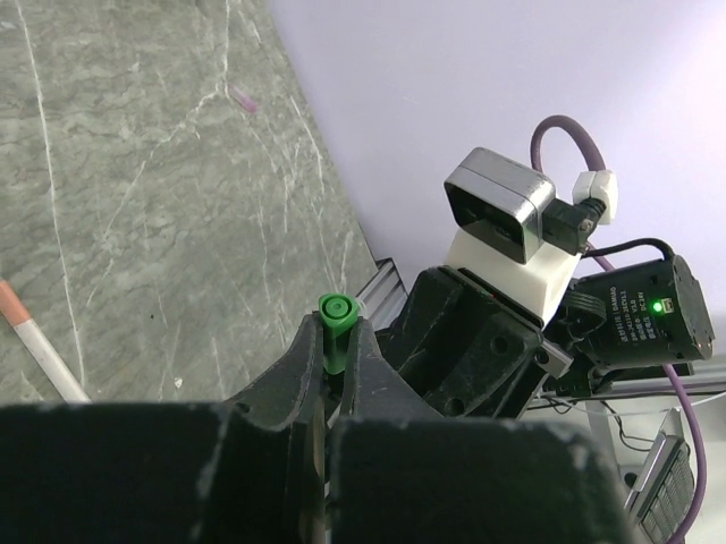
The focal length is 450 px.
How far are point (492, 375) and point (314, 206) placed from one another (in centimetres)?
49.5

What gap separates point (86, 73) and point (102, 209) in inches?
4.93

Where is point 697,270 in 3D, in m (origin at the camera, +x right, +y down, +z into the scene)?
(0.494, -0.007, 0.646)

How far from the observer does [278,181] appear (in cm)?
58.3

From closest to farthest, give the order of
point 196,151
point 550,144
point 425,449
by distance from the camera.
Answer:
point 425,449 → point 196,151 → point 550,144

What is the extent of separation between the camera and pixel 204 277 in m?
0.445

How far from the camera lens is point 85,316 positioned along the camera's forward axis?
1.111 ft

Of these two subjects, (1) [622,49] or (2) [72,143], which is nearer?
(2) [72,143]

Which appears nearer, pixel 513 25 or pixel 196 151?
pixel 196 151

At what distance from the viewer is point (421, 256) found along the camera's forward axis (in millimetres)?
790

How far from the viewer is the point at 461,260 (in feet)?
0.732

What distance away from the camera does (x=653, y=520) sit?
58.6 cm

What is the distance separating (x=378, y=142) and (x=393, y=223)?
0.463 feet

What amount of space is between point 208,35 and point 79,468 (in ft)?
1.995

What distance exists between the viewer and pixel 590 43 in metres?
0.562

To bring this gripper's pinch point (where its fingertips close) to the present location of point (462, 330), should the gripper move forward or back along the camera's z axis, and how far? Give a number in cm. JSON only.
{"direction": "forward", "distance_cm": 6.0}

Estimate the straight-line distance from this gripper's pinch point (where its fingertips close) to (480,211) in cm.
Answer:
8.3

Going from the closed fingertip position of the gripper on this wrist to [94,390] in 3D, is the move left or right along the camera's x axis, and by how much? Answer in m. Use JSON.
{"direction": "left", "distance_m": 0.196}

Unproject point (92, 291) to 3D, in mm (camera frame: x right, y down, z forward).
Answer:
(-212, 13, 347)

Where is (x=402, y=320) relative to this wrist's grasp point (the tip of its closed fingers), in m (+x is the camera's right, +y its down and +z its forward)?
(0.025, 0.004, 0.063)

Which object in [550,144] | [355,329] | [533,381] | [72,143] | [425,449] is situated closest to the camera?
[425,449]

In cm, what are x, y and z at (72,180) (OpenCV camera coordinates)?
(-23.3, -7.6, 35.3)

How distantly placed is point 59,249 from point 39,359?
8.4 cm

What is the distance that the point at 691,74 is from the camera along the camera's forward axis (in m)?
0.541

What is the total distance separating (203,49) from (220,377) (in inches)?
14.95

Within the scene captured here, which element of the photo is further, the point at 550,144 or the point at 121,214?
the point at 550,144

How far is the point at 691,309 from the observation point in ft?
0.733
